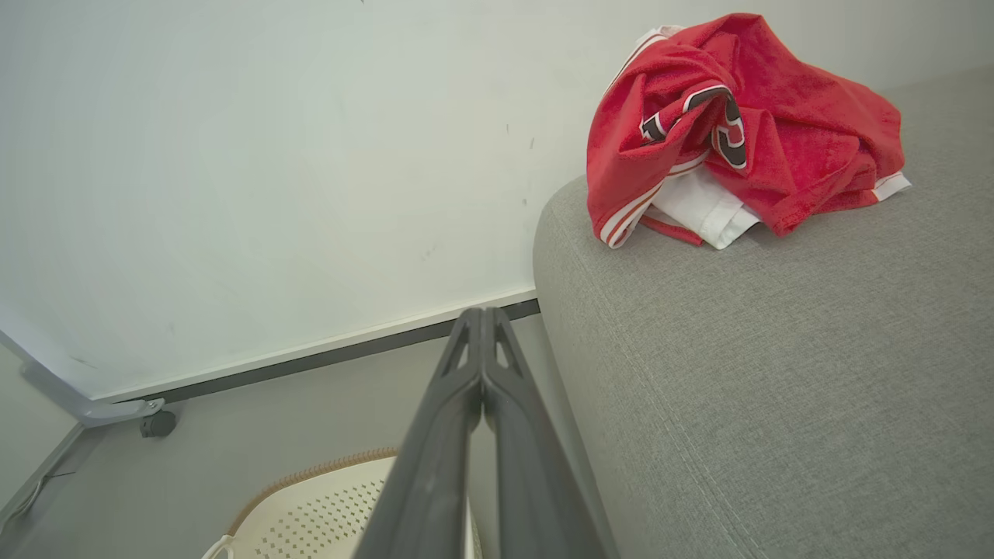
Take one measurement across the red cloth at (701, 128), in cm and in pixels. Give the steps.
True size ≈ 24.1 cm
Edge pixels: (590, 135), (899, 116)
Size in pixels = √((899 - 590)² + (135 - 116)²) = 310 px
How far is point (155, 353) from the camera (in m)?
0.80
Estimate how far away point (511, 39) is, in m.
0.52
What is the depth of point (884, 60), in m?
0.54
